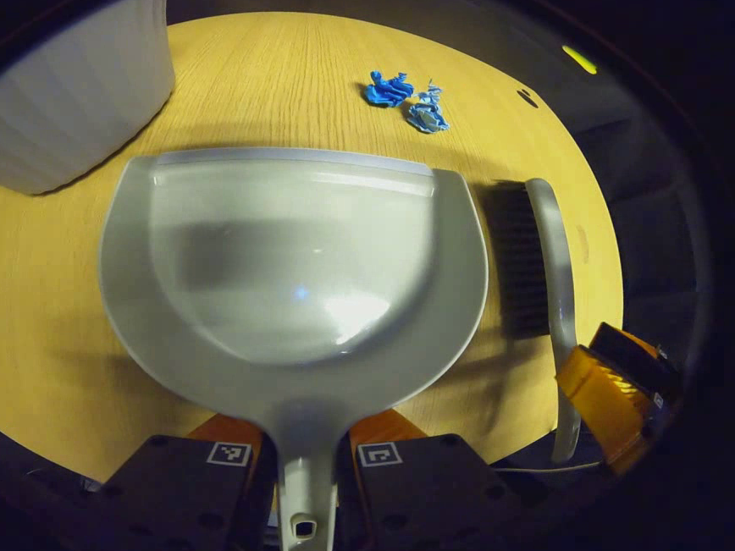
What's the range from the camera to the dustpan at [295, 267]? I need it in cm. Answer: Close to 15.0 centimetres.
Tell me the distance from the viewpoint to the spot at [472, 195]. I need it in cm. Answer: The camera is 22.6 centimetres from the spot at [472, 195].
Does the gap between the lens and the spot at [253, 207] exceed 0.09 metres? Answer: Yes
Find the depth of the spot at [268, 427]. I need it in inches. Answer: 3.5 inches or so.
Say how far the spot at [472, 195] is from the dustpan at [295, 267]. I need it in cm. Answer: ~17.6 centimetres
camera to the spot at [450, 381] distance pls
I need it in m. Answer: About 0.192 metres from the camera.
